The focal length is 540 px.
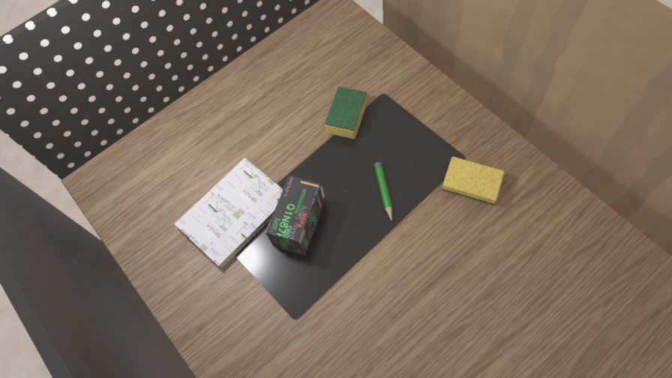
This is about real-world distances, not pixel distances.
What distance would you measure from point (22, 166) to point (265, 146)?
1.313m

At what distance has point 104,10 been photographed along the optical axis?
3.404 feet

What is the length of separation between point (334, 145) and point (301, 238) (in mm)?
250

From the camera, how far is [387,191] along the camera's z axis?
1083 millimetres

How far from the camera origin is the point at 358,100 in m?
1.155

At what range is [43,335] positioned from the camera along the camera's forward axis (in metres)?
0.693

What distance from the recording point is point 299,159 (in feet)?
3.780

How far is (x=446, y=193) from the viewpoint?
108.8 cm

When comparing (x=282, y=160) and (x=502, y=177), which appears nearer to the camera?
(x=502, y=177)

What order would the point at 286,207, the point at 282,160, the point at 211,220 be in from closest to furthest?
the point at 286,207, the point at 211,220, the point at 282,160

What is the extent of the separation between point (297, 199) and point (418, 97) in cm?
38.1

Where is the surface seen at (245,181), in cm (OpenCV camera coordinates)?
(-18.8, -1.6, 111.6)

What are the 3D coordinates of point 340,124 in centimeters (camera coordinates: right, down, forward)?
(0.9, -13.5, 113.2)

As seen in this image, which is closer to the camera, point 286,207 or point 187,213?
point 286,207

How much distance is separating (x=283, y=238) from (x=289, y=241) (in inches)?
0.52

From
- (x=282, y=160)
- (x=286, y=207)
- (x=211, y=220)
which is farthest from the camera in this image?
(x=282, y=160)

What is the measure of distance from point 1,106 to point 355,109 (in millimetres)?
693

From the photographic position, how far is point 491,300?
986mm

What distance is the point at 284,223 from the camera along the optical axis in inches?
39.55

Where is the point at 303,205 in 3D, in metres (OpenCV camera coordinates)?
(-0.062, 0.031, 1.017)

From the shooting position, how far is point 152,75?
123.0 cm

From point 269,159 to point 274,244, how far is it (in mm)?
205
